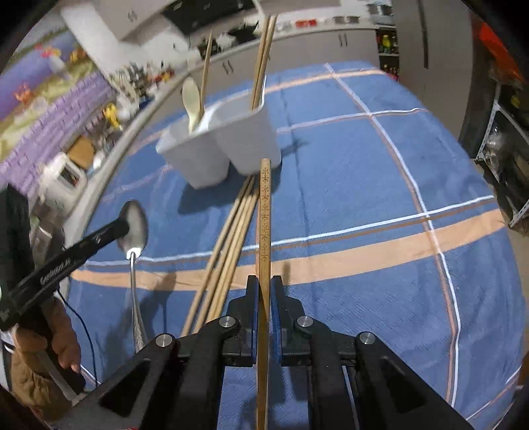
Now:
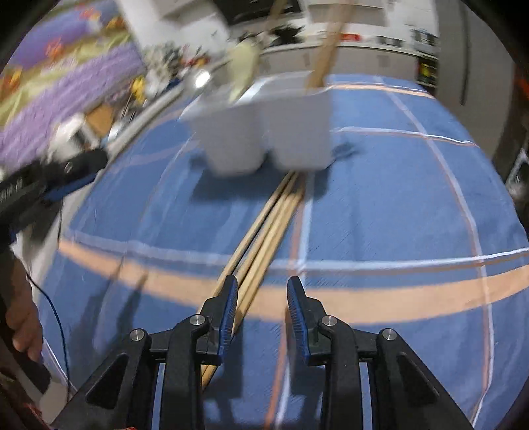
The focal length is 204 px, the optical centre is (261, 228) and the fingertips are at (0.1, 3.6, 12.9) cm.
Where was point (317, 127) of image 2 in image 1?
[262, 139]
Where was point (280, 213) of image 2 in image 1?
[244, 210]
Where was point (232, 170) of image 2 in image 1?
[206, 184]
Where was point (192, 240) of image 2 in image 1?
[183, 245]
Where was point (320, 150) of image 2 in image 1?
[269, 155]
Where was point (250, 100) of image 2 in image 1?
[206, 129]
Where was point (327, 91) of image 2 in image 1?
[263, 107]
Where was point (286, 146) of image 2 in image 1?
[241, 157]
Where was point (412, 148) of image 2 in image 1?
[357, 129]
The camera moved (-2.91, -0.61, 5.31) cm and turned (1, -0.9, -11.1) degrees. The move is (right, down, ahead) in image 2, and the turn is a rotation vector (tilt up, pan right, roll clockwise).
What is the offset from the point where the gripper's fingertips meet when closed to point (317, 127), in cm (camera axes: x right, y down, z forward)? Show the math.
Same point in image 1: (262, 139)
Lens distortion: too large to triangulate
Depth by eye ≈ 16.3 cm
Right of the camera ≈ 5.1 cm
Down from the camera ≈ -9.2 cm
Offset = (right, down, depth) − fingertips = (5.1, -9.2, 16.3) − (0.1, 3.6, 12.9) = (5.0, -12.8, 3.4) cm
Would closing now pinch that exact spot? no
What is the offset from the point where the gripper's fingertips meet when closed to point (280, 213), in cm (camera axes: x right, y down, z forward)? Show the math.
Same point in image 1: (244, 210)
Lens distortion: small
Without the rotation = (244, 210) rotated by (-1, 0.9, 11.1) degrees = (251, 211)
Disparity in x = 251 − 280 = -29 px
Pixels from centre = 251 − 261 = -10 px
Depth = (focal length × move right − pixels from centre × move ahead) / disparity = (204 × (-2.91) − (-10) × 5.31) / (-29) = (-593.64 − (-53.1)) / (-29) = -540.54 / (-29) = 18.6 cm
Right of the camera = (x − centre x) × depth / focal length = (280 − 261) × 18.6 / 204 = 1.7 cm
Down from the camera = (y − centre y) × depth / focal length = (213 − 228) × 18.6 / 204 = -1.4 cm
Offset = (right, down, depth) − fingertips = (1.7, -1.4, 18.6) − (0.1, 3.6, 12.9) = (1.6, -5.0, 5.7) cm
Would closing now pinch that exact spot? no
